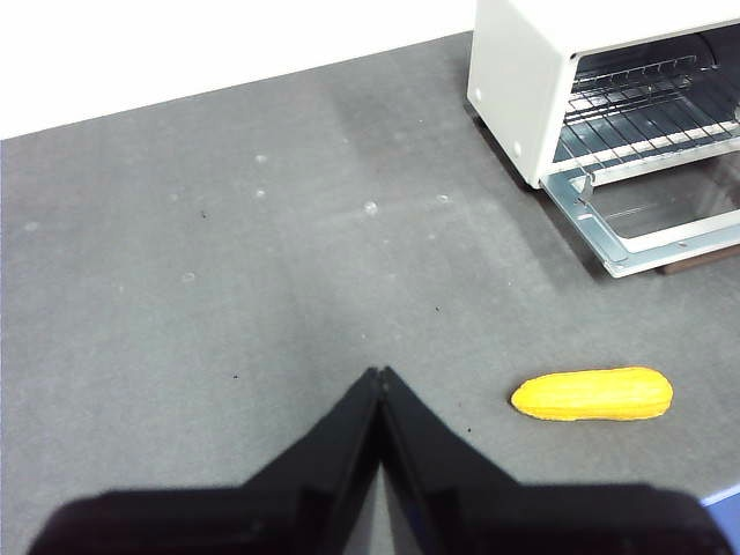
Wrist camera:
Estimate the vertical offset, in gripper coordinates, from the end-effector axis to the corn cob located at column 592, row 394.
down by 18.1 centimetres
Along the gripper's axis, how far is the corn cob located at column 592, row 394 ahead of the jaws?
28.3 centimetres
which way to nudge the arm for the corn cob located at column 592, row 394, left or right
right
